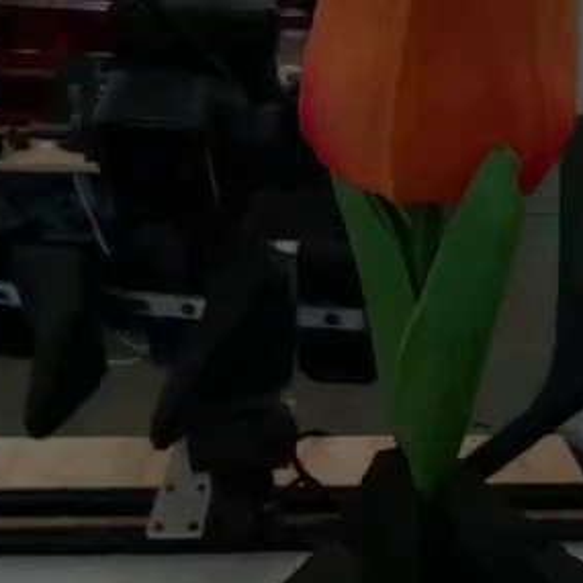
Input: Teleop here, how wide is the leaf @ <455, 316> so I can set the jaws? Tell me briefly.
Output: 1.0 centimeters or so.
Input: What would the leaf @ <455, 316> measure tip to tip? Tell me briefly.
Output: About 4.5 centimeters.
